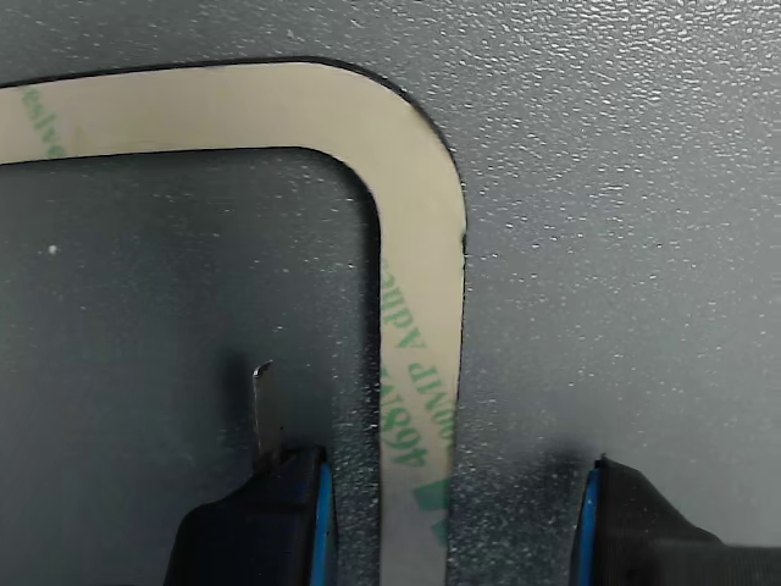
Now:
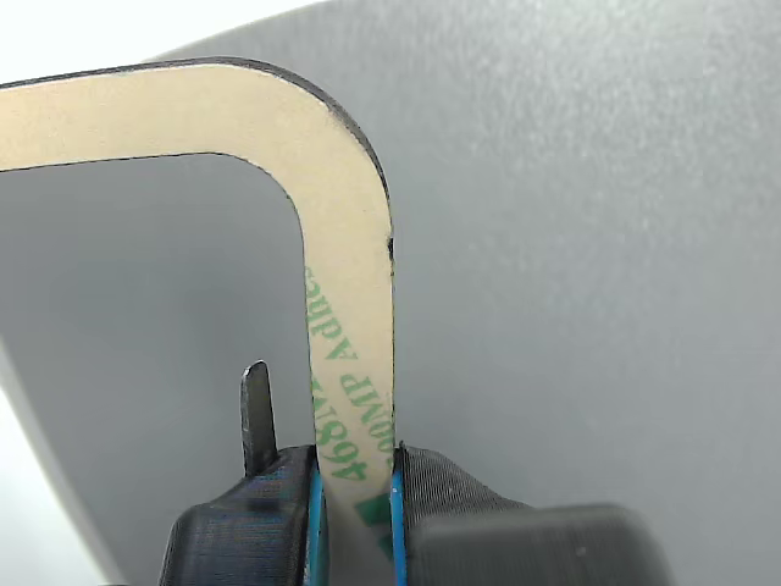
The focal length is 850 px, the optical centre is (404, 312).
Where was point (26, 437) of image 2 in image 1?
out of view
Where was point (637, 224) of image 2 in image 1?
[640, 93]
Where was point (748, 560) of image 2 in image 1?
out of view
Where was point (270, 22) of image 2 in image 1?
out of view
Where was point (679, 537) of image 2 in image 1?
out of view
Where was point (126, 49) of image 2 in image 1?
out of view
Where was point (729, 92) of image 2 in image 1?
out of view
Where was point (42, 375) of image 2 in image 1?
out of view
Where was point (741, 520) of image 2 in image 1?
out of view
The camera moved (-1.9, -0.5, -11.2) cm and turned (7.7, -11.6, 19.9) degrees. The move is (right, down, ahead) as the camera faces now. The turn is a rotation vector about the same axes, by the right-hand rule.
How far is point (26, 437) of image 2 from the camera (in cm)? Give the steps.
Match in image 1: out of view, so can't triangulate
Depth ≈ 24.3 cm
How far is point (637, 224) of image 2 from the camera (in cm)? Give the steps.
Match in image 1: (640, 93)
Lens distortion: too large to triangulate
Depth ≈ 21.2 cm
